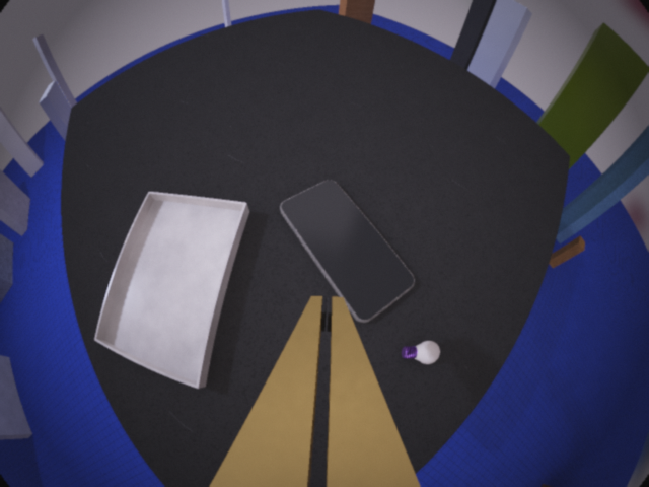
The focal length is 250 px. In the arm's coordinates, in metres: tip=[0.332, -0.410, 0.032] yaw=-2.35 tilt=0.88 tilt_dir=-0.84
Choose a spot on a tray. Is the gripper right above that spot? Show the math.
Tray: pixel (172, 284)
Spot straight below the gripper: (318, 325)
Gap right in the picture ≈ -0.158 m
Gap up in the picture ≈ 0.024 m
Picture right, in the arm's axes = (cos(yaw), sin(yaw)) = (cos(-2.35), sin(-2.35)) = (-0.703, -0.711)
Picture up, in the arm's axes = (-sin(yaw), cos(yaw)) = (0.711, -0.703)
Move = gap right × picture right + gap up × picture up = -0.158 × (-0.703, -0.711) + 0.024 × (0.711, -0.703) = (0.128, 0.095) m
Goal = tip + move = (0.332, -0.410) + (0.128, 0.095) = (0.460, -0.315) m
Distance to move = √(0.128² + 0.095²) = 0.159 m
Lined up (within 0.02 m)? 0.159 ≥ 0.02, so no
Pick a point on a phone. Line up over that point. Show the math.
Phone: pixel (347, 250)
Spot straight below the gripper: (318, 325)
Gap right in the picture ≈ 0.025 m
Gap up in the picture ≈ 0.077 m
Picture right, in the arm's axes = (cos(yaw), sin(yaw)) = (cos(-2.35), sin(-2.35)) = (-0.703, -0.711)
Picture up, in the arm's axes = (-sin(yaw), cos(yaw)) = (0.711, -0.703)
Move = gap right × picture right + gap up × picture up = 0.025 × (-0.703, -0.711) + 0.077 × (0.711, -0.703) = (0.037, -0.072) m
Goal = tip + move = (0.332, -0.410) + (0.037, -0.072) = (0.369, -0.482) m
Distance to move = √(0.037² + (-0.072)²) = 0.081 m
Lined up already (within 0.02 m)? 0.081 ≥ 0.02, so no
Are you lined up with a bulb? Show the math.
Bulb: pixel (422, 352)
Spot straight below the gripper: (318, 325)
Gap right in the picture ≈ 0.097 m
Gap up in the picture ≈ -0.028 m
Picture right, in the arm's axes = (cos(yaw), sin(yaw)) = (cos(-2.35), sin(-2.35)) = (-0.703, -0.711)
Picture up, in the arm's axes = (-sin(yaw), cos(yaw)) = (0.711, -0.703)
Move = gap right × picture right + gap up × picture up = 0.097 × (-0.703, -0.711) + (-0.028) × (0.711, -0.703) = (-0.088, -0.049) m
Goal = tip + move = (0.332, -0.410) + (-0.088, -0.049) = (0.244, -0.459) m
Distance to move = √((-0.088)² + (-0.049)²) = 0.101 m
Lined up (within 0.02 m)? 0.101 ≥ 0.02, so no
